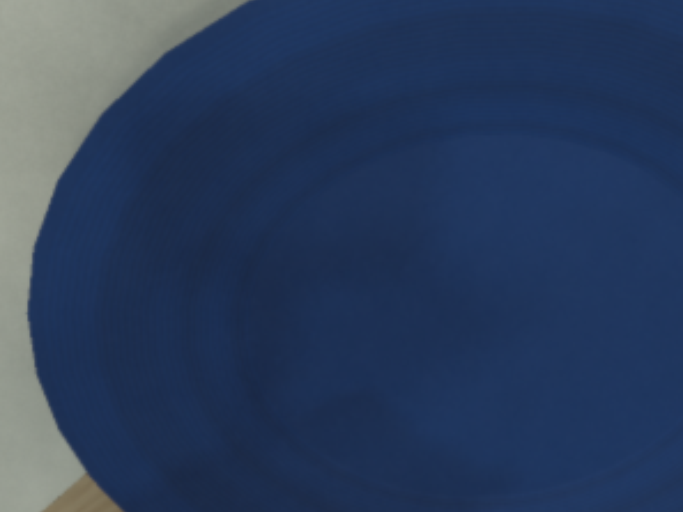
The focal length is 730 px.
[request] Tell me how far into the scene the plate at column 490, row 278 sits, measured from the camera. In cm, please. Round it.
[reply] 19
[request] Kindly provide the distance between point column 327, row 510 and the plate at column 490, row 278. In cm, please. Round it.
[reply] 10
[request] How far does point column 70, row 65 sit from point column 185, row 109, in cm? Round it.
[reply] 4
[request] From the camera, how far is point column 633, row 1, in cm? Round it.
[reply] 13
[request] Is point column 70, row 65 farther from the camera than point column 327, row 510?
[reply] No.
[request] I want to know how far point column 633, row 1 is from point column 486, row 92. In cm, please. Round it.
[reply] 4
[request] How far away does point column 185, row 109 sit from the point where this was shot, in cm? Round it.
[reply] 16
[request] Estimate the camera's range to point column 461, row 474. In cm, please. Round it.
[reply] 24
